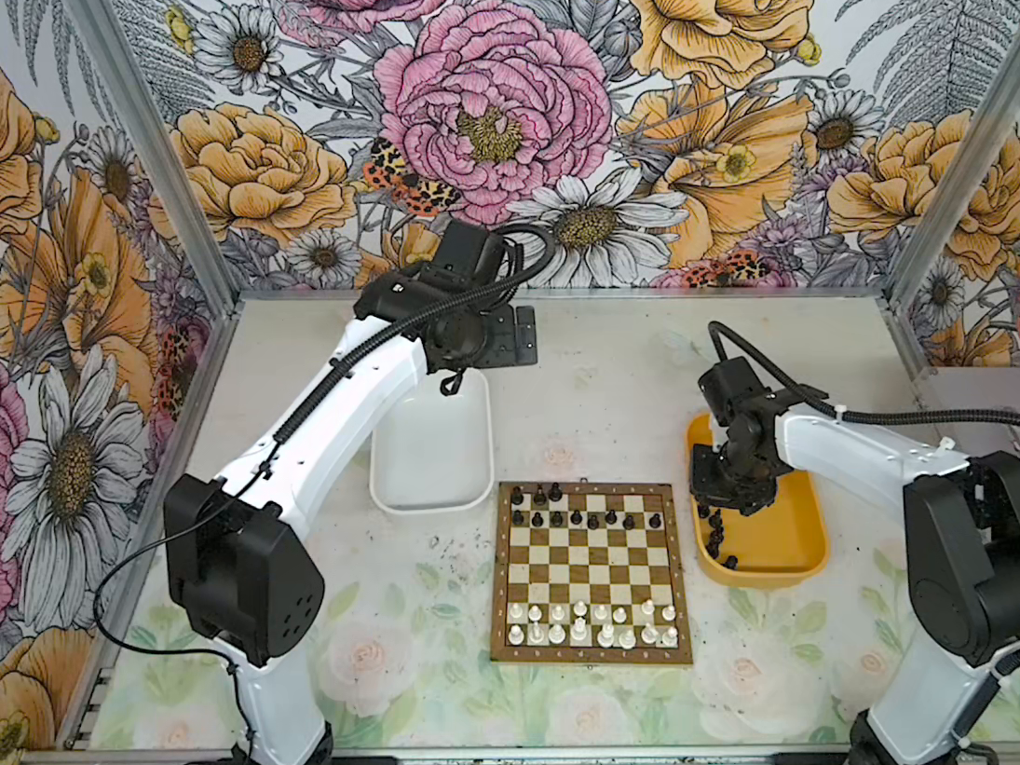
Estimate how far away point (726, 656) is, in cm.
85.3
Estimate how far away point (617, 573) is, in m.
0.902
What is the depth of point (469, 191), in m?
1.132
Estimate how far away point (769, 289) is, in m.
1.303
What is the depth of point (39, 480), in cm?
81.0
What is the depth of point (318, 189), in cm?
112.7
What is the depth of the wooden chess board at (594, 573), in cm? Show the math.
Edge pixels: (592, 663), (595, 483)
Physical size ~ 23.5 cm
Apparent size = sqrt((595 - 592)**2 + (663 - 483)**2) = 180 px
Focal length ~ 710 px
Depth = focal length * physical size / apparent size = 710 * 23.5 / 180 = 92.7 cm
